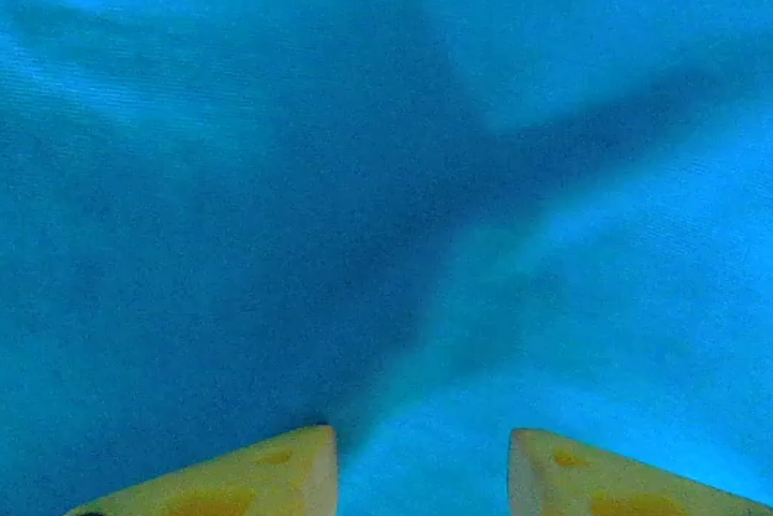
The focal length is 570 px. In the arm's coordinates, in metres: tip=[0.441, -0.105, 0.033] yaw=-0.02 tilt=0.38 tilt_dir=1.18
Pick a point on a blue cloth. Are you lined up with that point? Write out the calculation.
Blue cloth: at (428, 163)
Going straight down, the gripper lands at: (409, 419)
Error right in the image: about 0.003 m
Error up in the image: about 0.048 m
Image right, in the arm's axes = (cos(yaw), sin(yaw)) = (cos(-0.02), sin(-0.02)) = (1.000, -0.020)
Image up, in the arm's axes = (-sin(yaw), cos(yaw)) = (0.020, 1.000)
Move = error right * image right + error up * image up = 0.003 * (1.000, -0.020) + 0.048 * (0.020, 1.000) = (0.004, 0.048) m
Goal = tip + move = (0.441, -0.105) + (0.004, 0.048) = (0.445, -0.057) m
Distance to move = sqrt(0.004^2 + 0.048^2) = 0.048 m
Lined up (within 0.02 m)? 0.048 >= 0.02, so no
